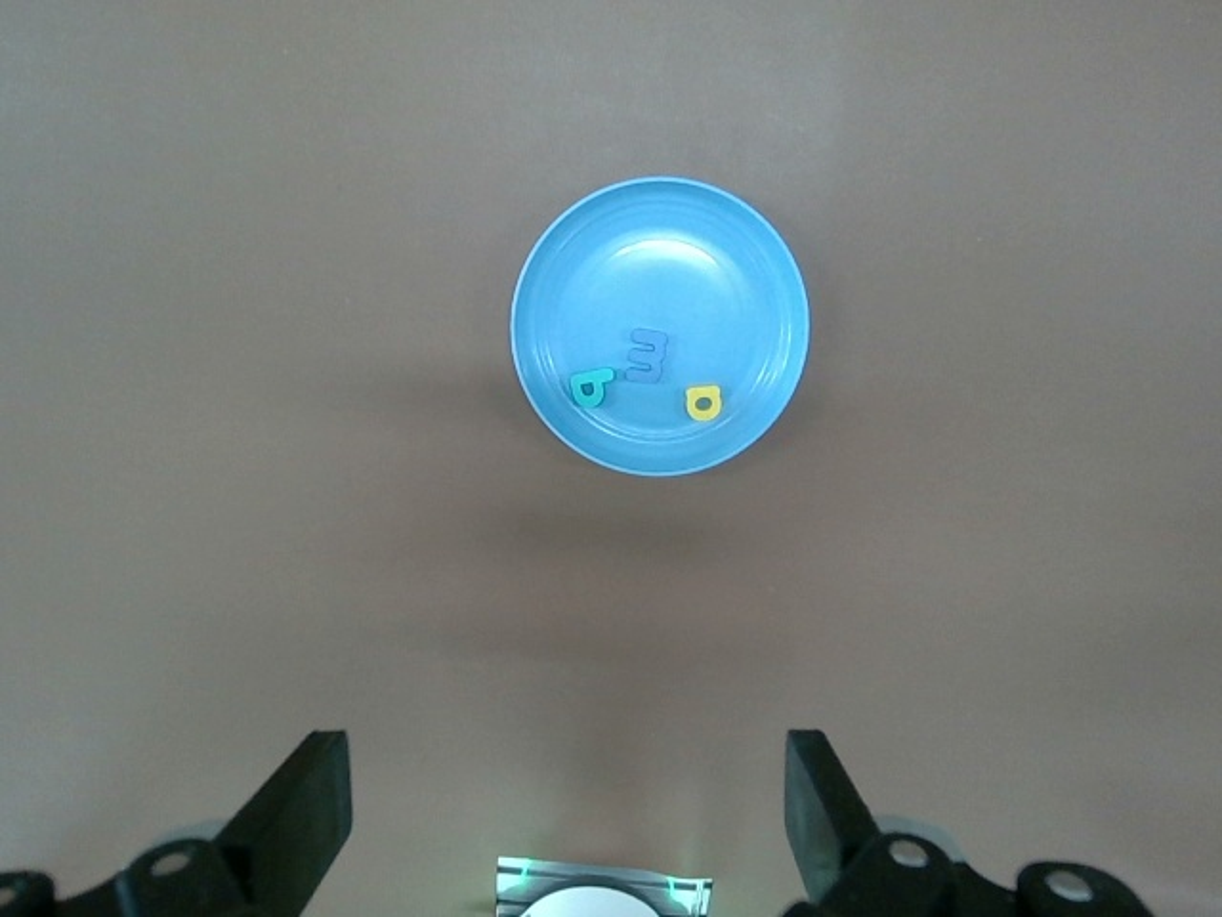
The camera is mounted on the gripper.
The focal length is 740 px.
Q1. To pick up the blue plate near (659, 323), how wide is it across? (in mm) A rough figure will do. Digits only.
A1. 197

Q2. What depth would a depth sensor at the camera report for the blue plate near (659, 323)? (in mm) A rough figure will do. Digits only.
A2. 508

